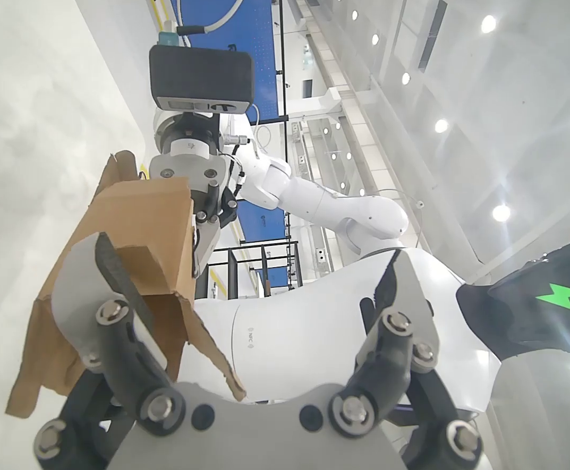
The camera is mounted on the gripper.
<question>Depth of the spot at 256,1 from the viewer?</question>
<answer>about 2283 mm</answer>
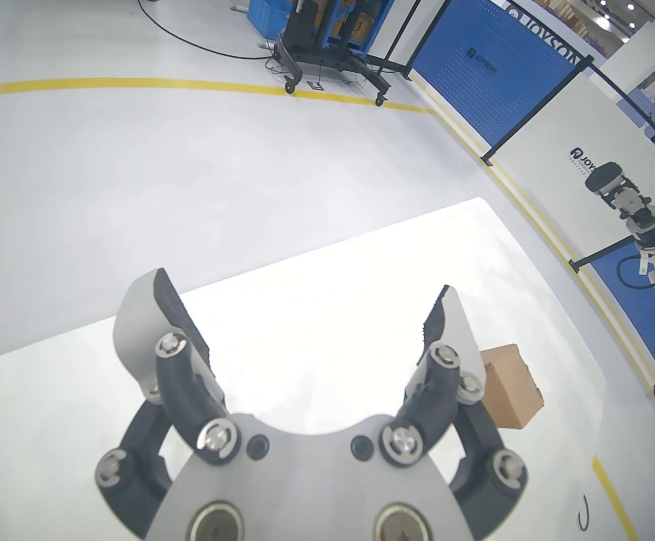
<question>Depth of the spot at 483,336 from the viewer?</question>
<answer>about 420 mm</answer>
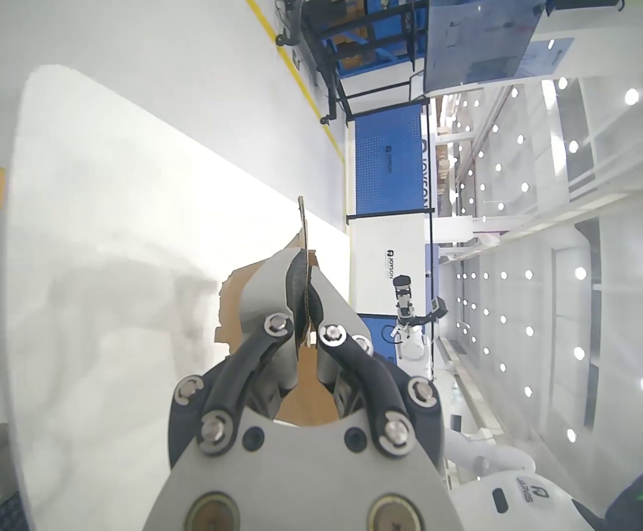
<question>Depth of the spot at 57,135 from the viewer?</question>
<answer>about 152 mm</answer>
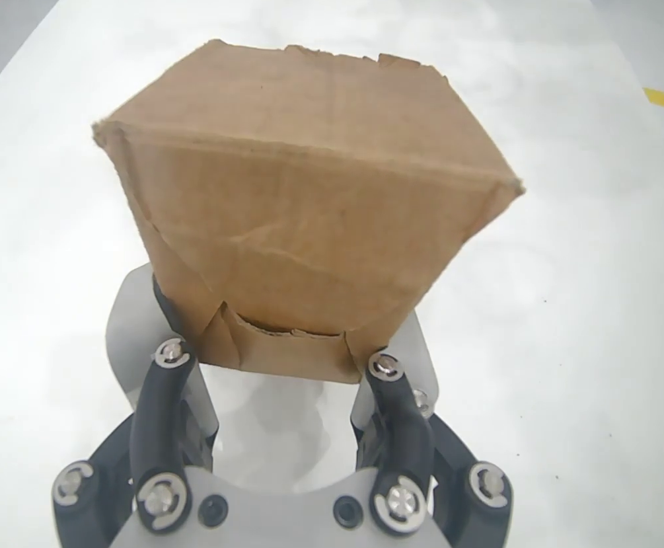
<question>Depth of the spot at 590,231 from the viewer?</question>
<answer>about 236 mm</answer>
